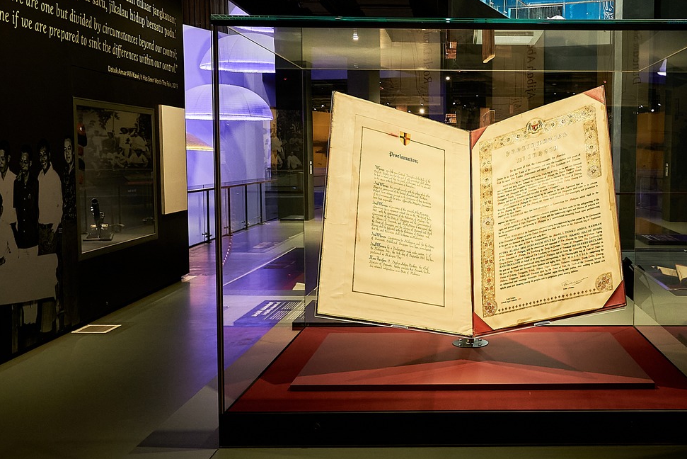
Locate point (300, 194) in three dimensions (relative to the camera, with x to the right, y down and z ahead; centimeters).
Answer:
(-7, -7, 127)

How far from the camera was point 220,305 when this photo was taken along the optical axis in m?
1.14

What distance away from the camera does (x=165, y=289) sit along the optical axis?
6.83 metres

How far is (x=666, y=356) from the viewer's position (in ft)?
3.99

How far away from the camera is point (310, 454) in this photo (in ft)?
3.56

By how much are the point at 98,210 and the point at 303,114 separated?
482 cm

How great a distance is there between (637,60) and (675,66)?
0.09 m

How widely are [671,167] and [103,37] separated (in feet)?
17.3

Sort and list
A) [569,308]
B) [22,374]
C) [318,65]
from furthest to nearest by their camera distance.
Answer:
[22,374], [318,65], [569,308]

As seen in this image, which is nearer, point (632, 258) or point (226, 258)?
point (632, 258)

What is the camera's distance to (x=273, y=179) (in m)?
1.41

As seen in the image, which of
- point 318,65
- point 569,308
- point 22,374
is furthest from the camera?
point 22,374

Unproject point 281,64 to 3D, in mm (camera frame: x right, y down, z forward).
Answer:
(-114, -338, 1311)

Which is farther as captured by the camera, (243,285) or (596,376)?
(243,285)

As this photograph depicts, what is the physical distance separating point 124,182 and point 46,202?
4.15 ft

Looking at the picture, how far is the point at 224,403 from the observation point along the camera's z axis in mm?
1144

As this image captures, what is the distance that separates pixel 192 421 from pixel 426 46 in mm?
842

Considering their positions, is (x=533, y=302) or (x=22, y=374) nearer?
(x=533, y=302)

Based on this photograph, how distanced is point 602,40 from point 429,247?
514 mm

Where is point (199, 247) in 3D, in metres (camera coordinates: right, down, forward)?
(-1.80, 0.22, 8.78)

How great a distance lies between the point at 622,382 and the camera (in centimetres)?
106

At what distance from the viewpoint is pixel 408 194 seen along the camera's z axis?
1.14m

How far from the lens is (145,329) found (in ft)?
17.2
